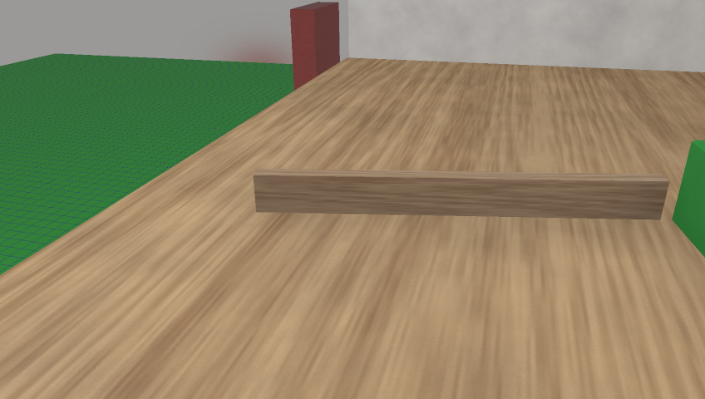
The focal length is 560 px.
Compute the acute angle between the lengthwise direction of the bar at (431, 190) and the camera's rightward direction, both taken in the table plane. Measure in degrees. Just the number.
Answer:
4
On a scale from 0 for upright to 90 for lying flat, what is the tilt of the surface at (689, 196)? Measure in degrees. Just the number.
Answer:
0
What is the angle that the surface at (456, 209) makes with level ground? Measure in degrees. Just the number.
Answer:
90
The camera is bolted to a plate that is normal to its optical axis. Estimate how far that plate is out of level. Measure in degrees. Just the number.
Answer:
66
